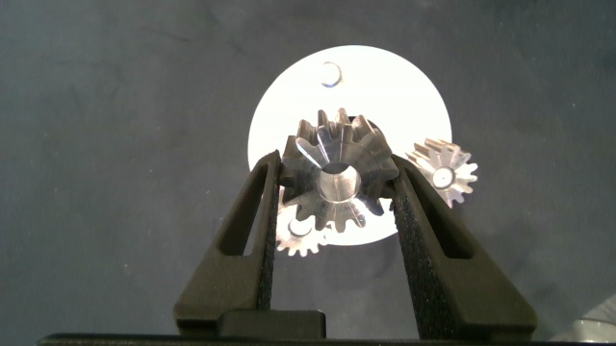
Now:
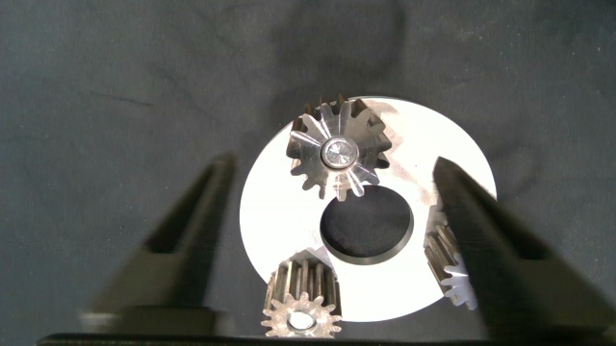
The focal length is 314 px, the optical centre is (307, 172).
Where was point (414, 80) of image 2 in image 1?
[390, 35]
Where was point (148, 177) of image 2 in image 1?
[177, 102]
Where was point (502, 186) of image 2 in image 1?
[456, 125]
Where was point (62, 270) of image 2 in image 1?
[85, 187]
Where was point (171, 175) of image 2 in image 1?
[196, 101]
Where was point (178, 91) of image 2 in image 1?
[211, 31]
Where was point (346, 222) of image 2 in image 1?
hidden
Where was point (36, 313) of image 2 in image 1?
[53, 232]
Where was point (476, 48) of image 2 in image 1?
[434, 14]
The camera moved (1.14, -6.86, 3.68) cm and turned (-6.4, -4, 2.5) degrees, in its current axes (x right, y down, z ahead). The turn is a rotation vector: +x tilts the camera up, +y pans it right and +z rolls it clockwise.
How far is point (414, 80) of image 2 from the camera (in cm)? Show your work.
Match in image 1: (390, 35)
Lens distortion: small
Corrected for the turn = (390, 35) rotated by (6.4, 4, -2.5) degrees = (412, -17)
Parallax in y = -17 - 80 = -97 px
Pixels from centre = -17 - 172 = -189 px
Depth = (focal length * move down - pixels from centre * move ahead) / parallax = (314 * (-6.86) - (-189) * 3.68) / (-97) = (-2154.04 - (-695.52)) / (-97) = -1458.52 / (-97) = 15.0 cm
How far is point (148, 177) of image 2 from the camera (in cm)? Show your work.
Match in image 1: (177, 102)
Lens distortion: small
Corrected for the turn = (177, 102) rotated by (6.4, 4, -2.5) degrees = (195, 72)
Parallax in y = 72 - 177 = -105 px
Pixels from centre = 72 - 172 = -100 px
Depth = (focal length * move down - pixels from centre * move ahead) / parallax = (314 * (-6.86) - (-100) * 3.68) / (-105) = (-2154.04 - (-368)) / (-105) = -1786.04 / (-105) = 17.0 cm
